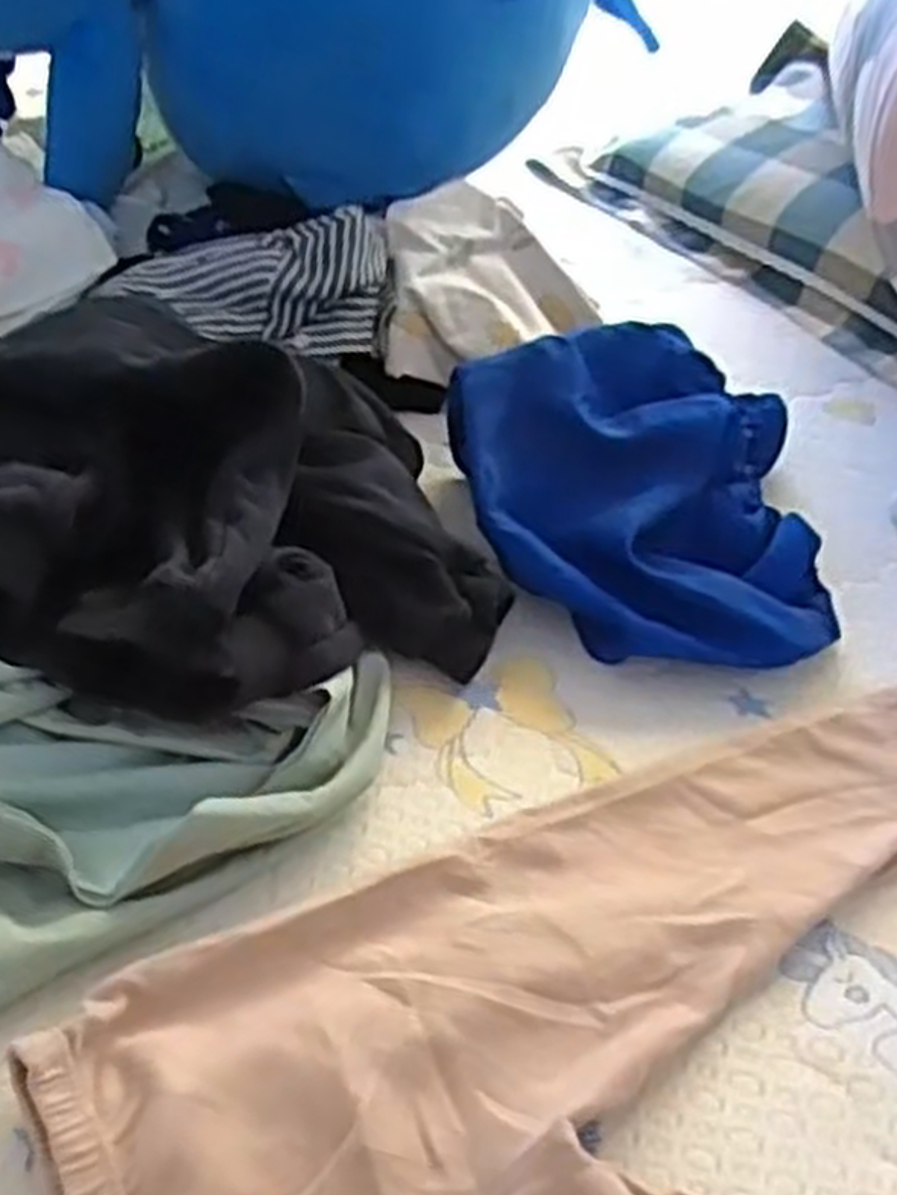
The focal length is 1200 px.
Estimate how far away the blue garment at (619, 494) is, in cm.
72.6
